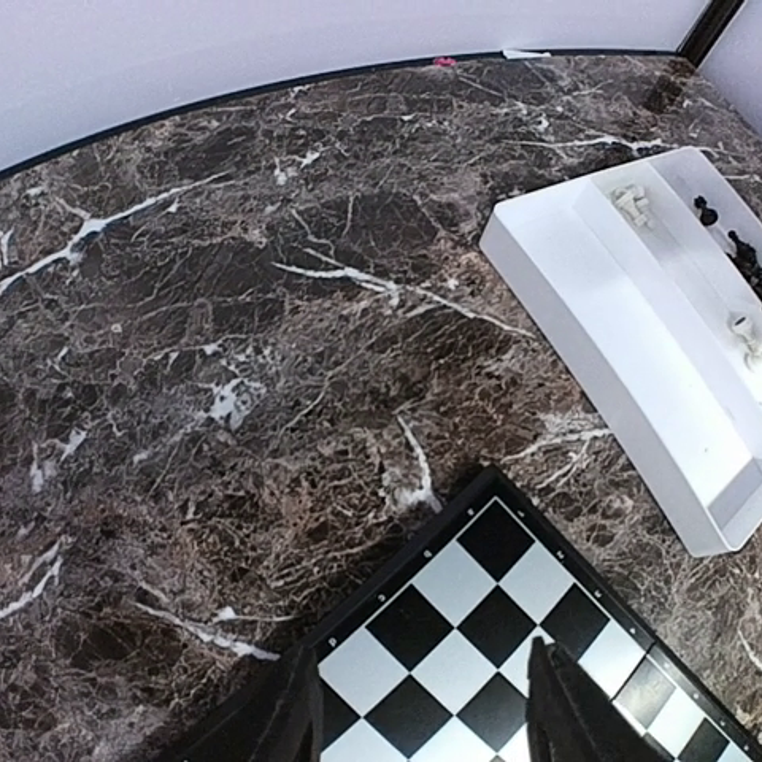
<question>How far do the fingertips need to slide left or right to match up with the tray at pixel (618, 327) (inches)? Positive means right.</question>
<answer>+5.5</answer>
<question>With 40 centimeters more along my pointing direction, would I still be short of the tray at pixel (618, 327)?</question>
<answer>no</answer>
